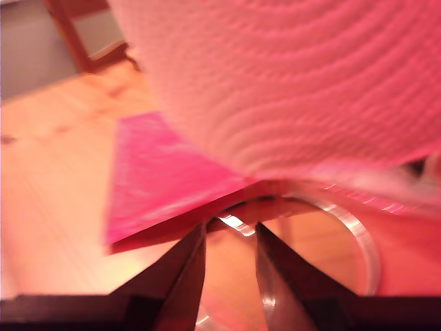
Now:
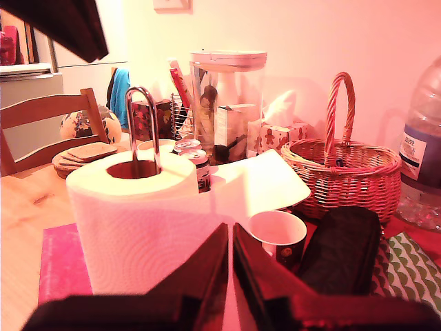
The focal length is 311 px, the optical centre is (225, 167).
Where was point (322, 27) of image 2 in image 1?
out of view
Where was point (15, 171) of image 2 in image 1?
[91, 67]
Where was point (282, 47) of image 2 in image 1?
out of view
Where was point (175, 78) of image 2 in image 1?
out of view
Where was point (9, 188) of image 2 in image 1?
[85, 84]
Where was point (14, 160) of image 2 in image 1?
[88, 55]
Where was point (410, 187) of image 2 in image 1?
out of view
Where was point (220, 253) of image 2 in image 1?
on the gripper
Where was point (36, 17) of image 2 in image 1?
moved
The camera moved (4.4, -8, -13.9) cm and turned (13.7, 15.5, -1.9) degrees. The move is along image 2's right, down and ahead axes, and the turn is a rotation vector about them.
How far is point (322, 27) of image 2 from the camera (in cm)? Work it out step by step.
In image 1: out of view, so can't triangulate
Depth ~ 67.8 cm
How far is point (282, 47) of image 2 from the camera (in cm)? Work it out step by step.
In image 1: out of view, so can't triangulate
Depth ~ 74.3 cm
